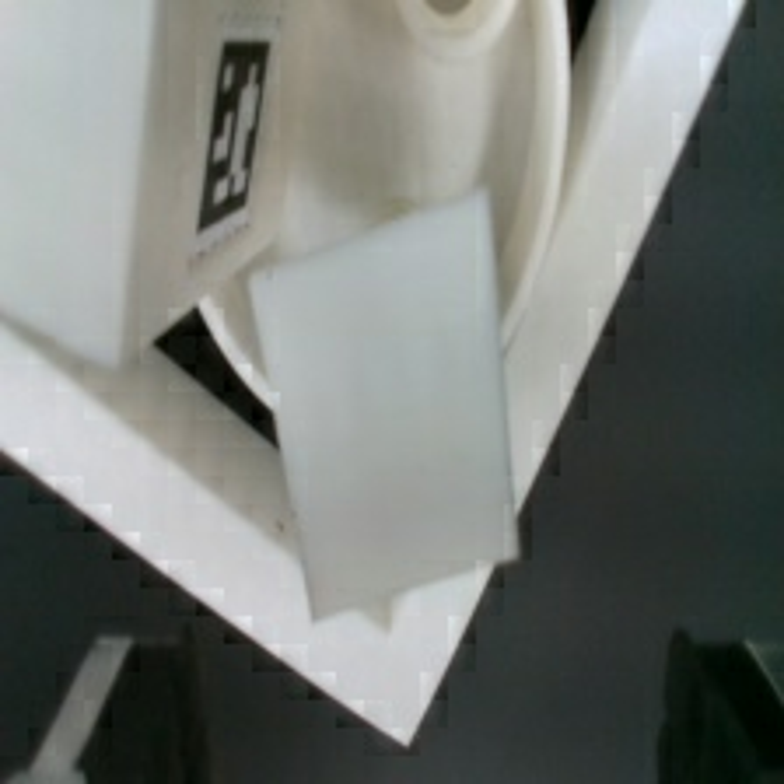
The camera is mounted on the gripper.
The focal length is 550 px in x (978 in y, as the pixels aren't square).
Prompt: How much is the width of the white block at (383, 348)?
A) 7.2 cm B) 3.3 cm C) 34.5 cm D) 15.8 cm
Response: B)

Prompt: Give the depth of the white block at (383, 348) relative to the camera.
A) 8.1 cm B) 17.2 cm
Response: A)

